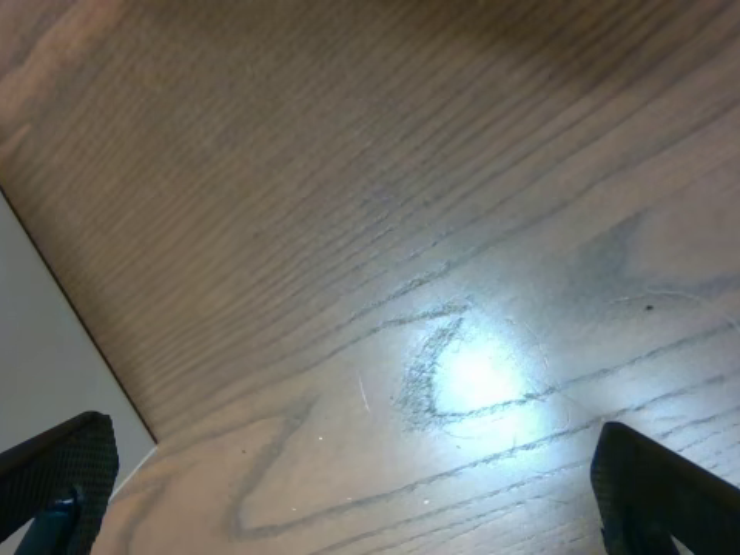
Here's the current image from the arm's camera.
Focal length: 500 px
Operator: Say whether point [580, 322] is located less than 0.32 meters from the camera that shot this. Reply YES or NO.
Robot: YES
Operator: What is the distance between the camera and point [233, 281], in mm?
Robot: Estimated at 227 millimeters.
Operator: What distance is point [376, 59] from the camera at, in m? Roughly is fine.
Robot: Somewhere near 0.18 meters.
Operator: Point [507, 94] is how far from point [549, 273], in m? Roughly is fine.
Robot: About 0.07 meters apart.
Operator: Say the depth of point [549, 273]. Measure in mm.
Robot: About 200 millimeters from the camera.
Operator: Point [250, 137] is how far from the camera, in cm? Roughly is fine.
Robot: 20 centimeters.
